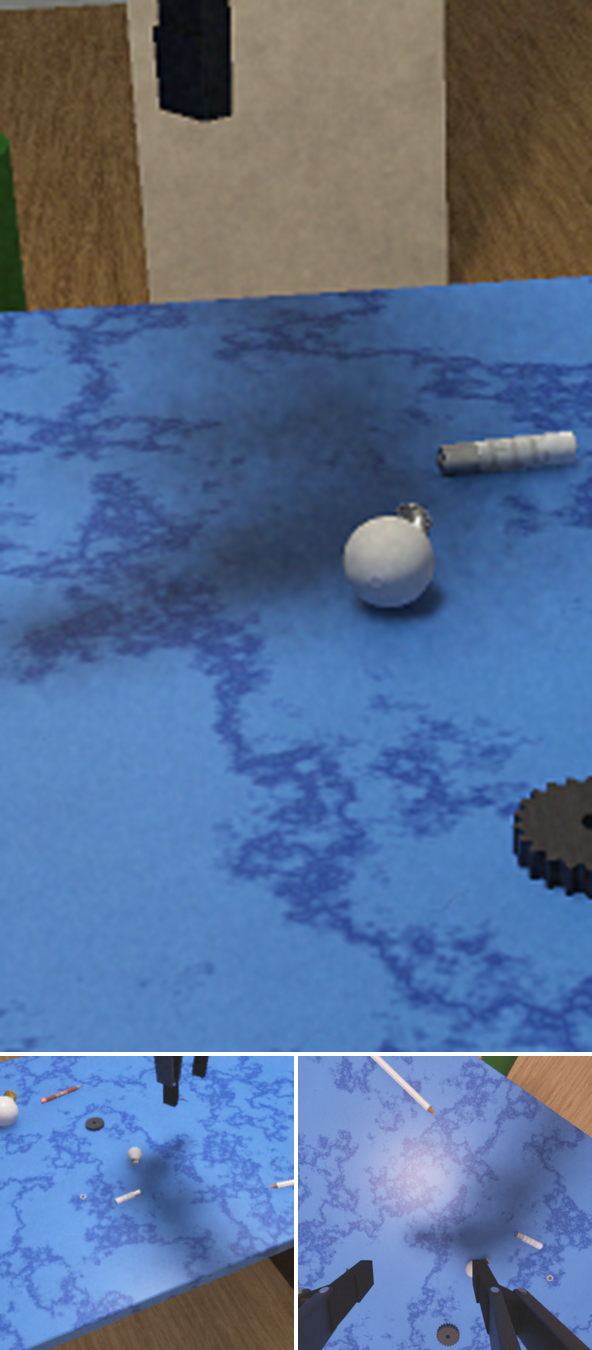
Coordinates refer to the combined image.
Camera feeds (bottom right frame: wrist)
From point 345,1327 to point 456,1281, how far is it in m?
0.22

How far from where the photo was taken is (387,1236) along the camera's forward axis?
28.3 centimetres

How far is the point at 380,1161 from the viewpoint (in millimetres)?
267

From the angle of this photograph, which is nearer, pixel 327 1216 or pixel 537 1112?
pixel 537 1112

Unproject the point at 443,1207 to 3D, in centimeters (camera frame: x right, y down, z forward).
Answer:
(-0.2, 0.7, 27.3)

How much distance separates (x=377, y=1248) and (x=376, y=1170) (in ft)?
0.43

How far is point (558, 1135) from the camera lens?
0.830 feet

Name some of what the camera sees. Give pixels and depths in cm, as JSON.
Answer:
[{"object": "gear", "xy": [447, 1335], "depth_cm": 30.3}, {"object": "nut", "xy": [550, 1278], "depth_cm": 28.2}, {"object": "pencil", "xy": [403, 1083], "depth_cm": 24.2}, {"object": "battery", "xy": [528, 1240], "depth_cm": 26.5}]

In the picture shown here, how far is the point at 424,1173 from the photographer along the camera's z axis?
10.51 inches

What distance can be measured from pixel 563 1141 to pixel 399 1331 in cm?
41.3

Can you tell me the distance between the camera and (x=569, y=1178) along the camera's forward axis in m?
0.26

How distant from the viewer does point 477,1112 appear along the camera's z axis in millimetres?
252

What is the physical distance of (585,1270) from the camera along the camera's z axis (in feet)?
0.92

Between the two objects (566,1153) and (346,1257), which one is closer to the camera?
(566,1153)

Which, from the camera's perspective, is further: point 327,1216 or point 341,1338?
point 341,1338

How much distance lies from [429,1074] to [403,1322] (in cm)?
40.5

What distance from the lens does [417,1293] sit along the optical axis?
0.969ft

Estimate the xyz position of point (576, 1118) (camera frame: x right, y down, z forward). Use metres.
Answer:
(0.775, -0.500, 1.008)
